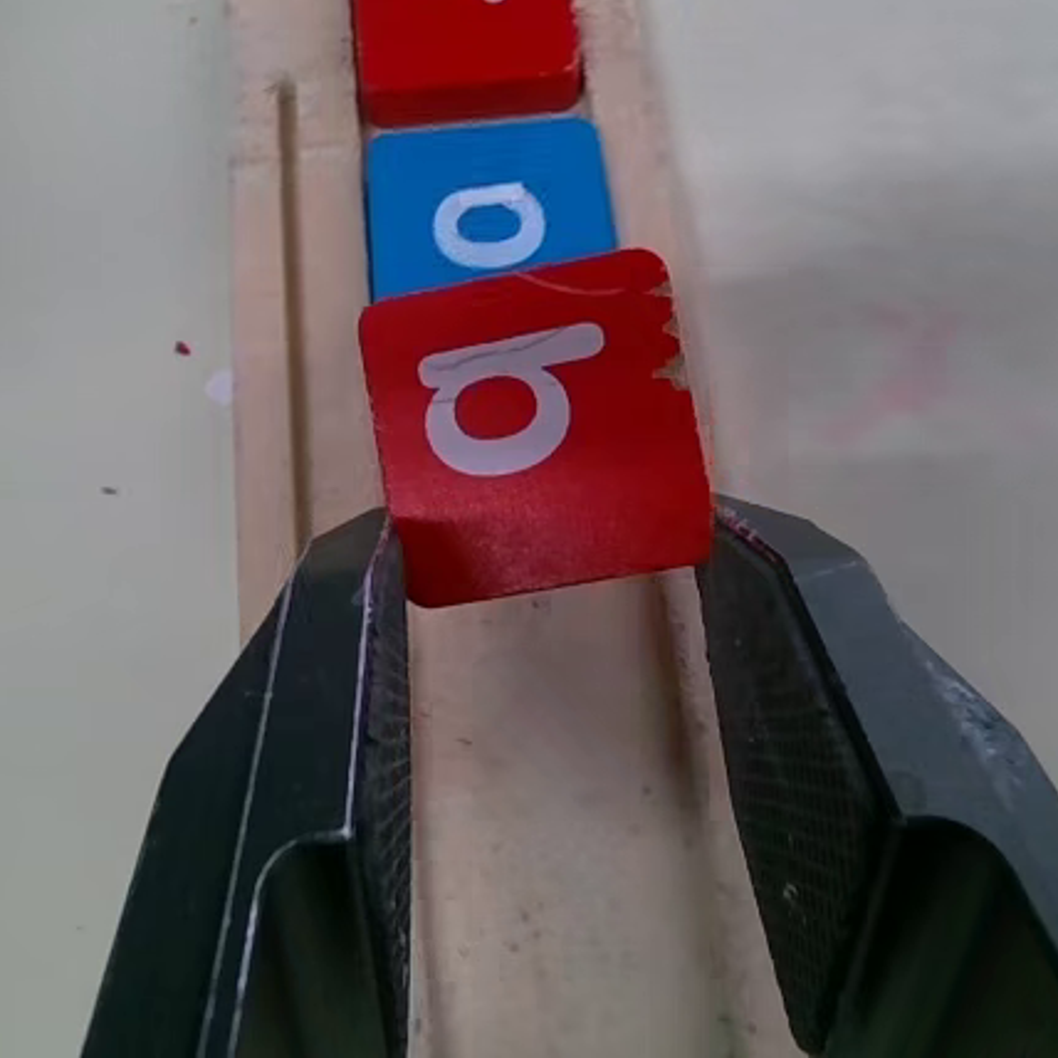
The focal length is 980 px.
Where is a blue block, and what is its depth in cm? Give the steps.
Pixel: (468, 203)
Edge pixels: (369, 218), (603, 179)
Size in the image = √((603 - 369)² + (218 - 179)²) = 237 px
Real size ≈ 3.0 cm
Distance from the camera = focal length × real size / size in the image = 980 × 3.0 / 237 = 12.4 cm
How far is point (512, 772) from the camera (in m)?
0.105
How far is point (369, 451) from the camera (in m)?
0.117
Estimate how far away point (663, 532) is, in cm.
9.0
